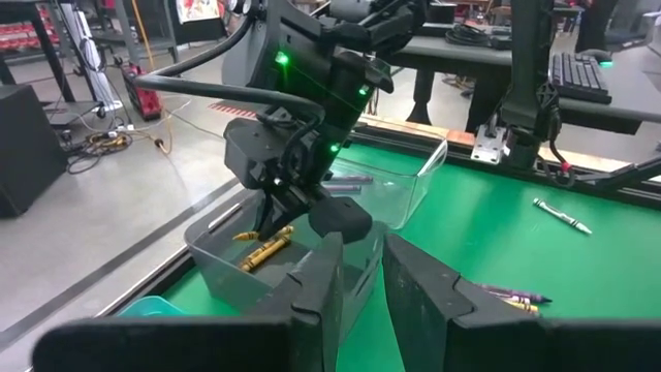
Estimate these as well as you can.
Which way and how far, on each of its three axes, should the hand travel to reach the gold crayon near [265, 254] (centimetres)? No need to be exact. 10 cm left, 17 cm down, 28 cm forward
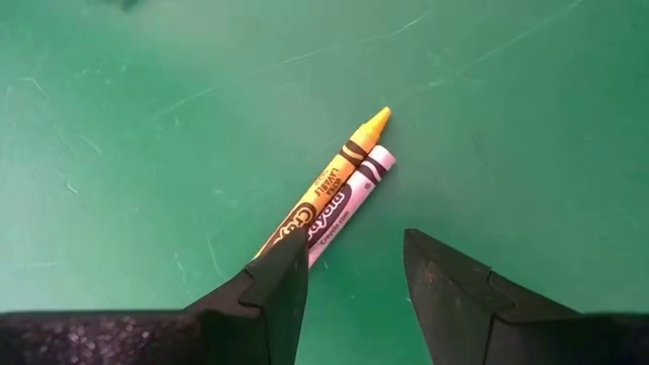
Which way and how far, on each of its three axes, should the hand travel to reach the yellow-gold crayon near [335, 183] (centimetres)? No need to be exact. 1 cm left, 2 cm up, 1 cm forward
